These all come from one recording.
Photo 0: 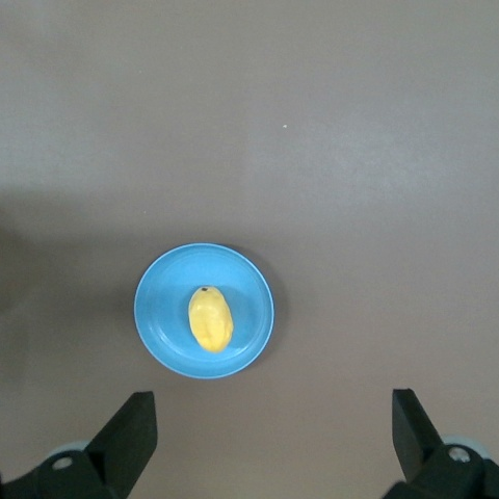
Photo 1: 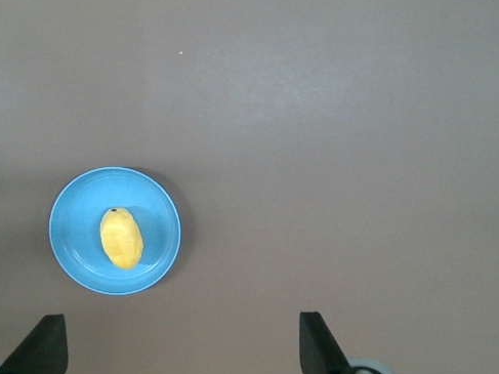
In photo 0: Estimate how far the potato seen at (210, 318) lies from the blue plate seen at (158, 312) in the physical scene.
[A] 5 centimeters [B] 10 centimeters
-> B
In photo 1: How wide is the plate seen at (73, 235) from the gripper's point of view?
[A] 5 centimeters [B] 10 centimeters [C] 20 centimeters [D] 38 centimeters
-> C
